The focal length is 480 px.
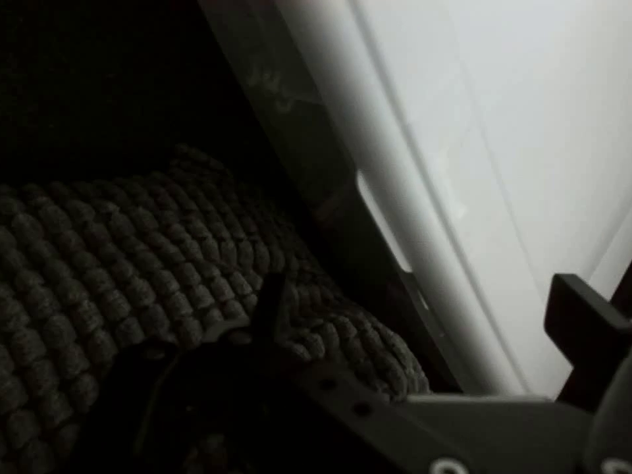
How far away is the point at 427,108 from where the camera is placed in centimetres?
19.4

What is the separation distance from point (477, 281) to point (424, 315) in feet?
0.102

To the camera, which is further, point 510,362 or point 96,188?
point 510,362

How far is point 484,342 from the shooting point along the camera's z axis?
0.250m

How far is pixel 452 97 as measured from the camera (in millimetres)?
204

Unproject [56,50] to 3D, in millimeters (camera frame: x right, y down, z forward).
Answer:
(-128, -92, 243)

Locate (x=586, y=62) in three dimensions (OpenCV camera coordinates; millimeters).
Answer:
(160, -103, 282)

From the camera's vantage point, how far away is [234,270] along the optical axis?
0.214 meters

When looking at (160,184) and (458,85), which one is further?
(160,184)

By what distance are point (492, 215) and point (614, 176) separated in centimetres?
16.0

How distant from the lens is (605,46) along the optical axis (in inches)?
11.64

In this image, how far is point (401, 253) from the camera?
0.221 meters

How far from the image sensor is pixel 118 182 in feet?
0.774

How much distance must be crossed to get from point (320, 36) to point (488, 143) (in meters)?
0.105

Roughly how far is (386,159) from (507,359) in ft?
0.484

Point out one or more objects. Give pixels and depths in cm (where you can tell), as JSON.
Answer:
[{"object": "white lid", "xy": [534, 144], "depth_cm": 25.8}, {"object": "storage bin", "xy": [296, 125]}]

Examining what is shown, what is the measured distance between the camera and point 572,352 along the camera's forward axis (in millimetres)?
143
